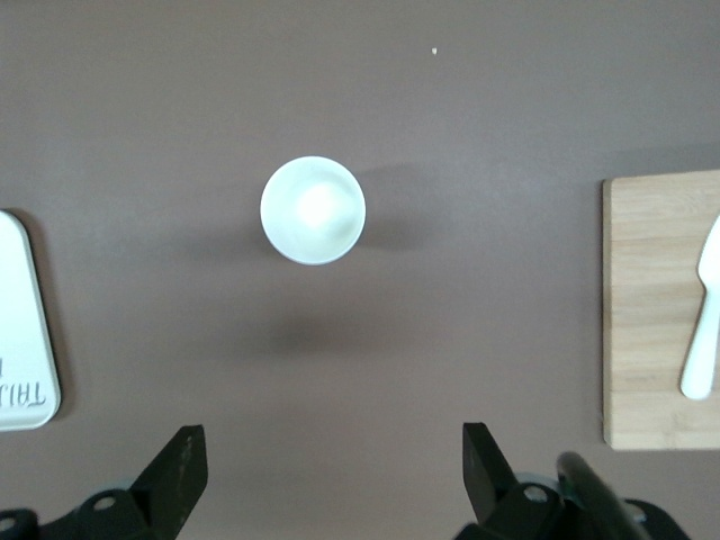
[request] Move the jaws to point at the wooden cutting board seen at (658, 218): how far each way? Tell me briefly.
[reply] Move the gripper 10.1in right and 3.2in up.
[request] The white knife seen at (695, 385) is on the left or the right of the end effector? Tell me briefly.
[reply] That's right.
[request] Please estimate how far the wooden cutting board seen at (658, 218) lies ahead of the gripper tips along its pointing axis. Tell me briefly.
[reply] Approximately 7.9in.
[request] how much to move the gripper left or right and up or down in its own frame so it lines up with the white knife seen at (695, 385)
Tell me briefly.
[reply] It's 11.7in right and 2.4in down.
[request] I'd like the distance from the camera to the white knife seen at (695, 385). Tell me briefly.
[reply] Around 14.5in.
